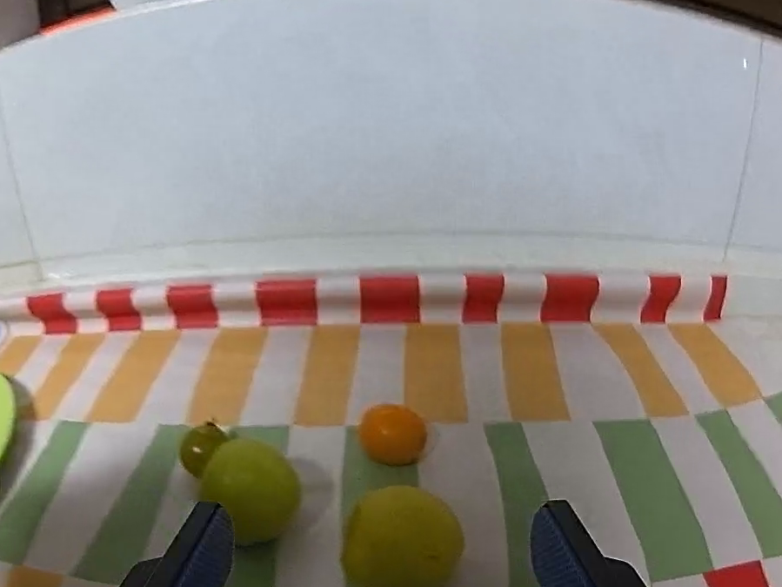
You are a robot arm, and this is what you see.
To push the yellow-green fruit seen at 403,543 away from the green apple, which side of the yellow-green fruit seen at 403,543 does my hand go on, right or left, from the camera's view? Format: JSON Answer: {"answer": "left"}
If this photo were mirrored by mistake, on which side of the green apple would the small orange seen at 392,435 appear, left or right? Format: JSON Answer: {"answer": "left"}
